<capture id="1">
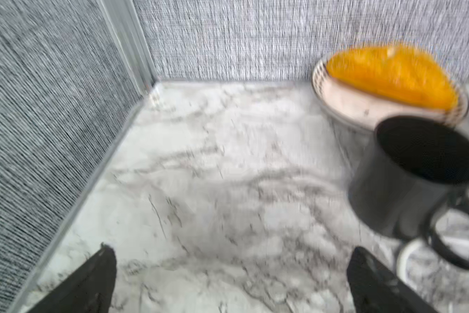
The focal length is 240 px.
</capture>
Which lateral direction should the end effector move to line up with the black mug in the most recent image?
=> Right
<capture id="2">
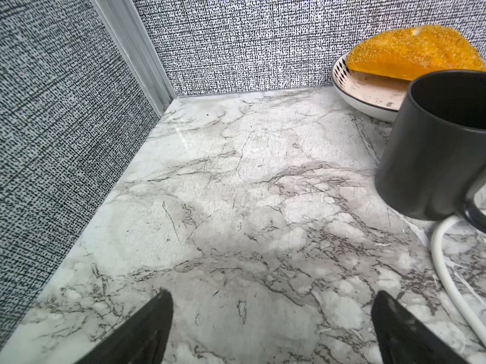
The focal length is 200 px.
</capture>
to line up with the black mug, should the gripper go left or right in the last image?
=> Right
